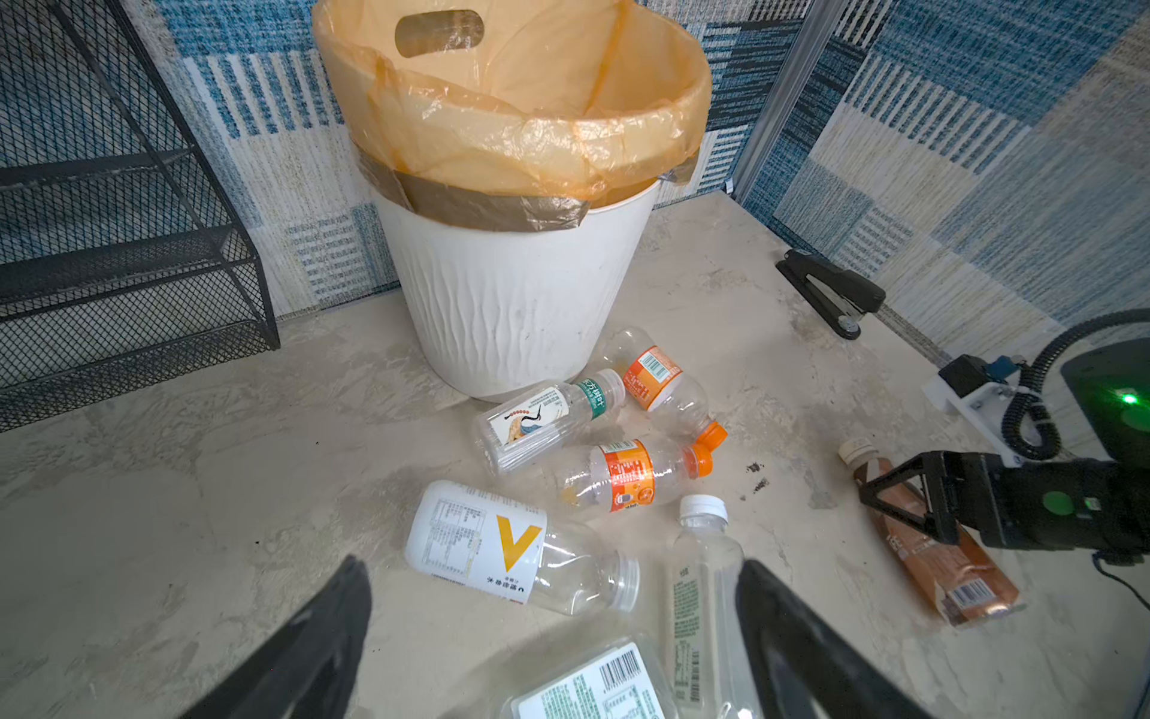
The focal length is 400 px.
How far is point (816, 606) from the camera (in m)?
0.365
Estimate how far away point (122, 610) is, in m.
0.306
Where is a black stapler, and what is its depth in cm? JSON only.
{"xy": [816, 278], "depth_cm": 59.5}
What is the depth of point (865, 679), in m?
0.063
